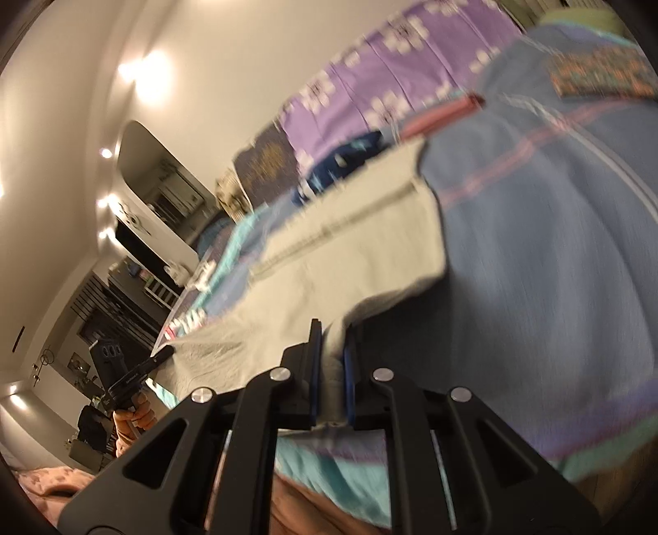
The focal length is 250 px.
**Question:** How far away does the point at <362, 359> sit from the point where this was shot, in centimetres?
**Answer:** Depth: 9.1 centimetres.

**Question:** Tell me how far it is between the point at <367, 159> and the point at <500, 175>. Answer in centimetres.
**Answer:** That's roughly 45.6 centimetres.

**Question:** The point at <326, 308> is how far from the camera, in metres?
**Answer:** Depth: 0.295 metres.

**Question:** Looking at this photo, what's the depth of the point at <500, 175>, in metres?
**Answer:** I'd estimate 0.218 metres.

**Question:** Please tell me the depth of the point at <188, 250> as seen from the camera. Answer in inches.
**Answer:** 120.0 inches, roughly.

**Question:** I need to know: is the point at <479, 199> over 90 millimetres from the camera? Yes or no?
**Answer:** yes

